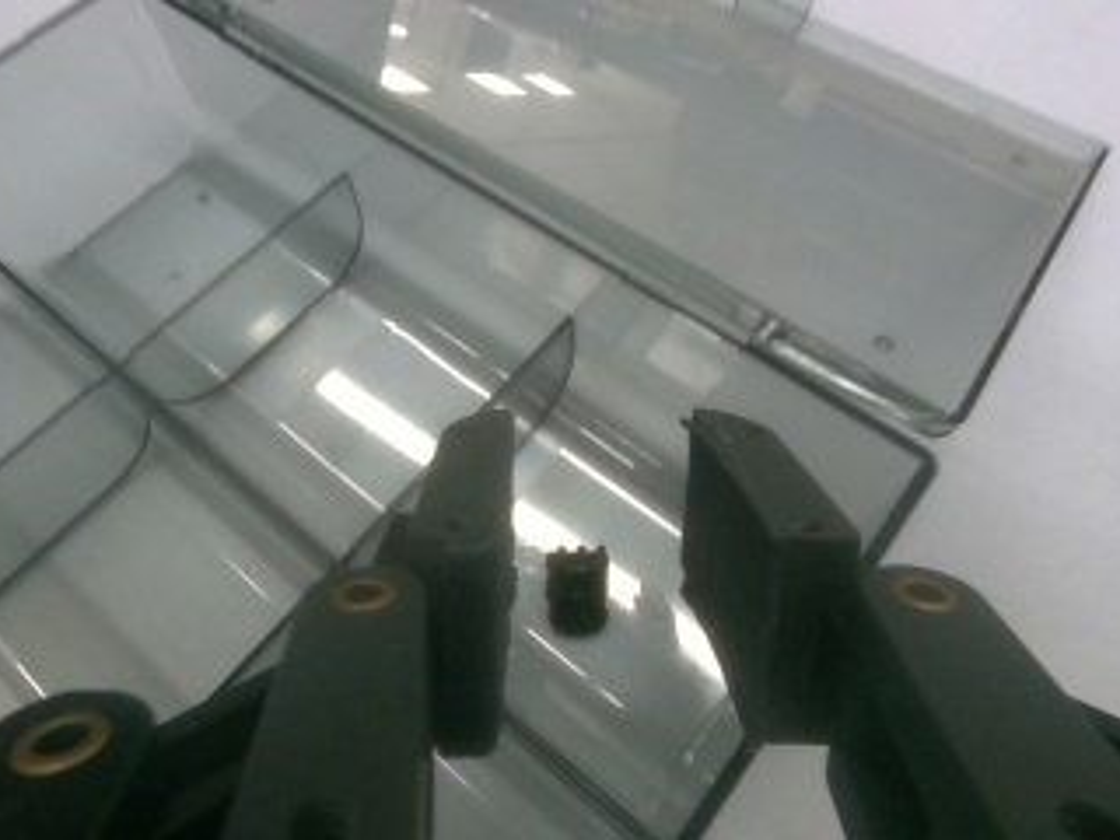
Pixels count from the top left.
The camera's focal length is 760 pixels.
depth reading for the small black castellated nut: 13.6 cm
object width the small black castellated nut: 1.1 cm
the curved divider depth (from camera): 14.3 cm
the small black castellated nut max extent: 1.6 cm
